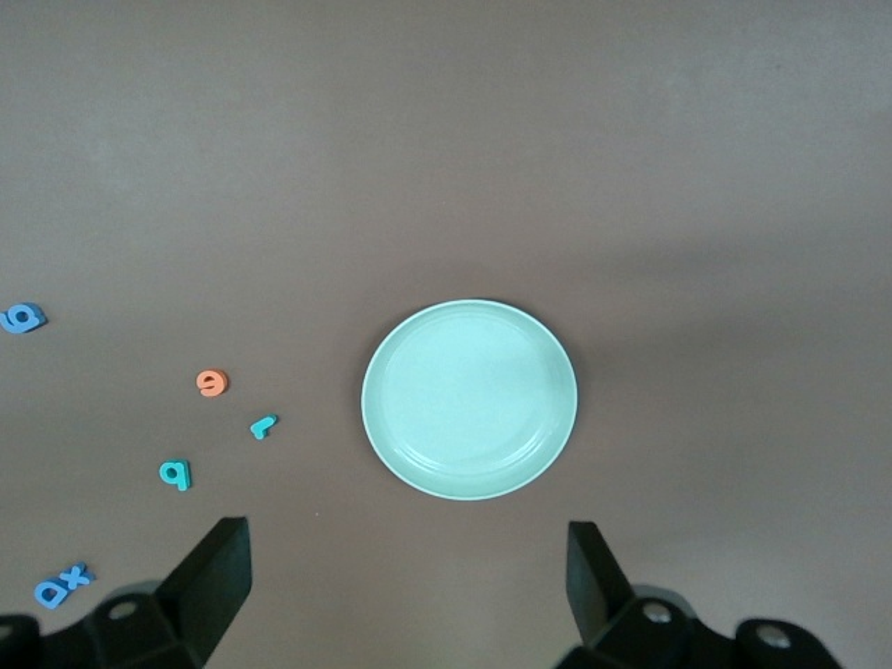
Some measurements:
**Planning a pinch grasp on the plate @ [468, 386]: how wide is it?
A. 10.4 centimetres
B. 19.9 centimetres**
B. 19.9 centimetres

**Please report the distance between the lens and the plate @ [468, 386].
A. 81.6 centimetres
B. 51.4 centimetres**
B. 51.4 centimetres

